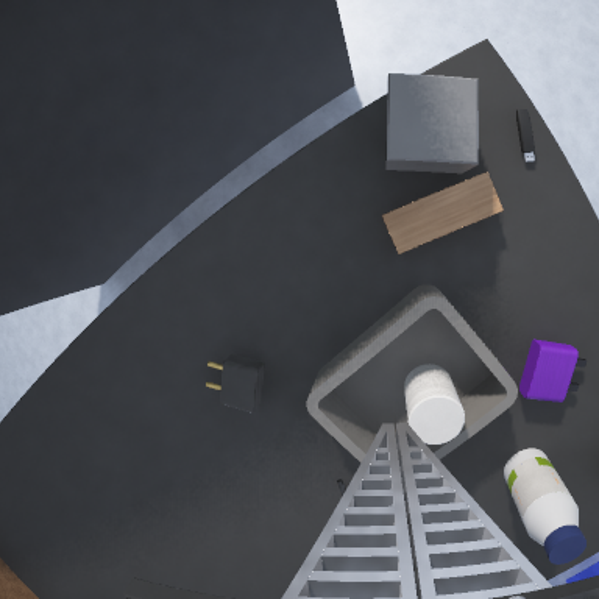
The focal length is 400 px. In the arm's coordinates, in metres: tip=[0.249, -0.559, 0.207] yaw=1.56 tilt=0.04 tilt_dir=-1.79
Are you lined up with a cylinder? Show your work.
Cylinder: pixel (432, 404)
Going straight down, the gripper lands at: (389, 325)
Offset right in the picture ≈ 0.028 m
Offset up in the picture ≈ -0.038 m
Picture right, in the arm's axes = (cos(yaw), sin(yaw)) = (cos(1.56), sin(1.56)) = (0.011, 1.000)
Picture up, in the arm's axes = (-sin(yaw), cos(yaw)) = (-1.000, 0.011)
Move = offset right · picture right + offset up · picture up = 0.028 · (0.011, 1.000) + (-0.038) · (-1.000, 0.011) = (0.038, 0.028) m
Goal = tip + move = (0.249, -0.559) + (0.038, 0.028) = (0.287, -0.531) m
Length of the move = √(0.038² + 0.028²) = 0.047 m
Lined up (within 0.02 m)? 0.047 ≥ 0.02, so no
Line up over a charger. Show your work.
Charger: pixel (549, 372)
Going straight down, the gripper lands at: (389, 325)
Offset right in the picture ≈ 0.127 m
Offset up in the picture ≈ -0.035 m
Picture right, in the arm's axes = (cos(yaw), sin(yaw)) = (cos(1.56), sin(1.56)) = (0.011, 1.000)
Picture up, in the arm's axes = (-sin(yaw), cos(yaw)) = (-1.000, 0.011)
Move = offset right · picture right + offset up · picture up = 0.127 · (0.011, 1.000) + (-0.035) · (-1.000, 0.011) = (0.036, 0.127) m
Goal = tip + move = (0.249, -0.559) + (0.036, 0.127) = (0.285, -0.432) m
Length of the move = √(0.036² + 0.127²) = 0.132 m
Lined up before moving (within 0.02 m)? 0.132 ≥ 0.02, so no
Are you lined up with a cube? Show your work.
Cube: pixel (432, 124)
Going straight down, the gripper lands at: (389, 325)
Offset right in the picture ≈ 0.026 m
Offset up in the picture ≈ 0.139 m
Picture right, in the arm's axes = (cos(yaw), sin(yaw)) = (cos(1.56), sin(1.56)) = (0.011, 1.000)
Picture up, in the arm's axes = (-sin(yaw), cos(yaw)) = (-1.000, 0.011)
Move = offset right · picture right + offset up · picture up = 0.026 · (0.011, 1.000) + 0.139 · (-1.000, 0.011) = (-0.139, 0.028) m
Goal = tip + move = (0.249, -0.559) + (-0.139, 0.028) = (0.110, -0.531) m
Length of the move = √((-0.139)² + 0.028²) = 0.142 m
Lined up (within 0.02 m)? 0.142 ≥ 0.02, so no
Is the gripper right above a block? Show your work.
Block: pixel (442, 212)
Going straight down, the gripper lands at: (389, 325)
Offset right in the picture ≈ 0.037 m
Offset up in the picture ≈ 0.084 m
Picture right, in the arm's axes = (cos(yaw), sin(yaw)) = (cos(1.56), sin(1.56)) = (0.011, 1.000)
Picture up, in the arm's axes = (-sin(yaw), cos(yaw)) = (-1.000, 0.011)
Move = offset right · picture right + offset up · picture up = 0.037 · (0.011, 1.000) + 0.084 · (-1.000, 0.011) = (-0.084, 0.038) m
Goal = tip + move = (0.249, -0.559) + (-0.084, 0.038) = (0.165, -0.521) m
Length of the move = √((-0.084)² + 0.038²) = 0.092 m
Lined up (within 0.02 m)? 0.092 ≥ 0.02, so no
